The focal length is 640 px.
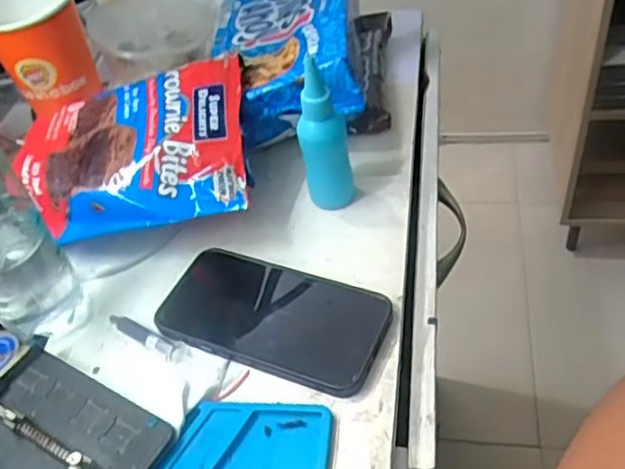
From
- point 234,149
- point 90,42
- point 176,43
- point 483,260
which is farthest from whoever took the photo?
point 483,260

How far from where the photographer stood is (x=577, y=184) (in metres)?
1.274

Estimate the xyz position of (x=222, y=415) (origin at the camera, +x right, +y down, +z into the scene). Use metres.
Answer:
(-0.053, 0.107, 0.382)

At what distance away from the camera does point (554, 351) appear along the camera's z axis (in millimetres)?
1324

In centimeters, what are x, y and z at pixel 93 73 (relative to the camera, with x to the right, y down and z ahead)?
(-21.0, -15.4, 62.0)

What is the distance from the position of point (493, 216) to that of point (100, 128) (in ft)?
3.941

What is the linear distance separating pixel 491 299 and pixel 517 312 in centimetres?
6.0

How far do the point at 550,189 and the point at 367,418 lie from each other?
1254 mm

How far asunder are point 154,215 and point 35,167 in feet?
0.361

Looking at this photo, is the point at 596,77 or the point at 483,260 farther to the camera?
the point at 483,260

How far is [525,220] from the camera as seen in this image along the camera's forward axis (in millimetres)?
1432

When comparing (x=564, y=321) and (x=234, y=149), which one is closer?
(x=234, y=149)

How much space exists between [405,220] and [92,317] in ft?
0.788

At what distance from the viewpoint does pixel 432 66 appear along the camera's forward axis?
665mm

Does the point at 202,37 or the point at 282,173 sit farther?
the point at 202,37

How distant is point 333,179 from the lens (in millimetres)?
482

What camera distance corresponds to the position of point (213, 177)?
477 mm

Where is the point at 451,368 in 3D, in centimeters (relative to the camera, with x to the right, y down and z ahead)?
(26.2, 25.3, 120.8)

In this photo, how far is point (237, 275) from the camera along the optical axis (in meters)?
0.454

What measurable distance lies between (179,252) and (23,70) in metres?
0.231

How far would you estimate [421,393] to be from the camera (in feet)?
1.304

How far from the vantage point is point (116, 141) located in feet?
1.672

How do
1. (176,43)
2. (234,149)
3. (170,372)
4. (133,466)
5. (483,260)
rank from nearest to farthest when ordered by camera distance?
(133,466), (170,372), (234,149), (176,43), (483,260)
